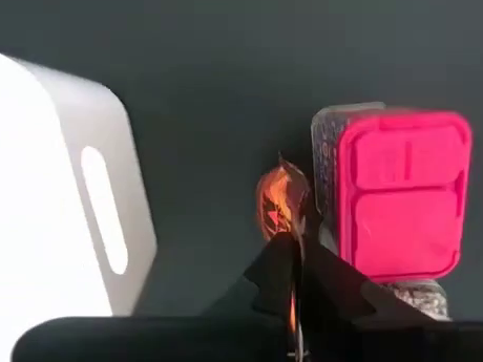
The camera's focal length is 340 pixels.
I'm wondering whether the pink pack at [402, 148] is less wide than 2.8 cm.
No.
